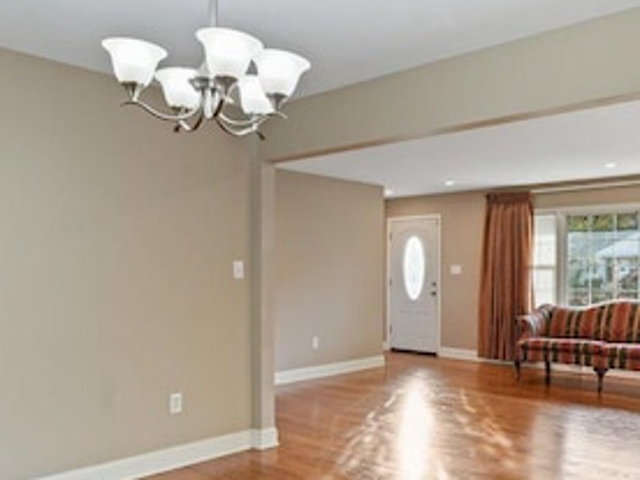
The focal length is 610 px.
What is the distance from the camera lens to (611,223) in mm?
7413

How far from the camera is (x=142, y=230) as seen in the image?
3.97 metres

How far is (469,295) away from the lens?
844cm

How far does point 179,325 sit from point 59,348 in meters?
0.77

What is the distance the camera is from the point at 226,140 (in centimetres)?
439

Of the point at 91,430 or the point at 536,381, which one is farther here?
the point at 536,381

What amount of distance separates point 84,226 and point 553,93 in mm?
2695

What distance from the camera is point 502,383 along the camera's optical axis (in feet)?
21.8

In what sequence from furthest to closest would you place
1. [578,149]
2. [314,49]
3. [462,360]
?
[462,360] → [578,149] → [314,49]

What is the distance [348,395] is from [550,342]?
7.78 feet

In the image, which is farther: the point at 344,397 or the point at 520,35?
the point at 344,397

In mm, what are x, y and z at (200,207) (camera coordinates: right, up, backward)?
(-790, 203, -4247)

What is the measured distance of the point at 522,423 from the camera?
16.2 feet

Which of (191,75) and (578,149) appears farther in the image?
(578,149)

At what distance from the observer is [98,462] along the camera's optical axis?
3.69 meters

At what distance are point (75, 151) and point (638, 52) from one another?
119 inches

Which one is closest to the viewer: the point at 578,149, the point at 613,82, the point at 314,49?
the point at 613,82

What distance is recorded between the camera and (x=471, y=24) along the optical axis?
294 centimetres

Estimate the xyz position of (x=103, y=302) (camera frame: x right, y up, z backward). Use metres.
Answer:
(-1.29, -0.39, -3.77)

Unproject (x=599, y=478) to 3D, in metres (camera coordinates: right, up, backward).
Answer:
(1.73, -1.48, -3.58)

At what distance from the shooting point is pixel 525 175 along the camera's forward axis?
23.3ft

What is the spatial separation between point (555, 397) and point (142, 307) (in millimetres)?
4161

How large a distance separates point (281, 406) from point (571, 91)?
3948mm
